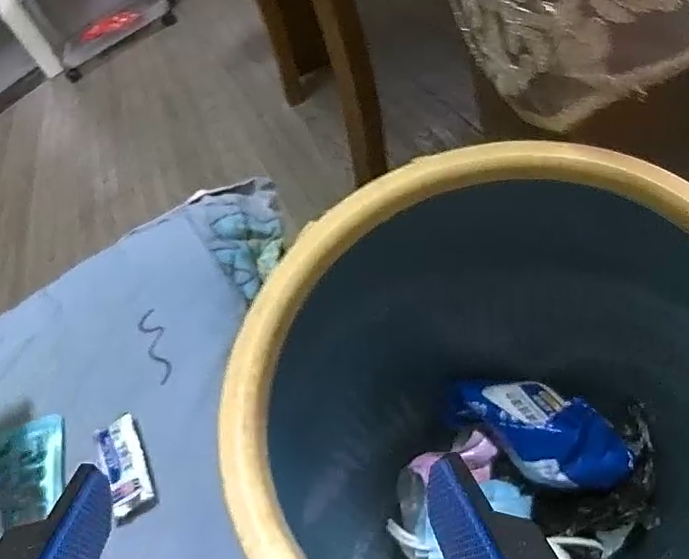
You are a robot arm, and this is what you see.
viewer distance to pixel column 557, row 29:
21.8 cm.
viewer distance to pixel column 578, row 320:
33.6 cm.
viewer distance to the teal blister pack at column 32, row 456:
28.3 cm.
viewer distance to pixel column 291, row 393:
26.5 cm.
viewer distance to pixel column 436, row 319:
34.9 cm.
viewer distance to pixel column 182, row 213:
38.6 cm.
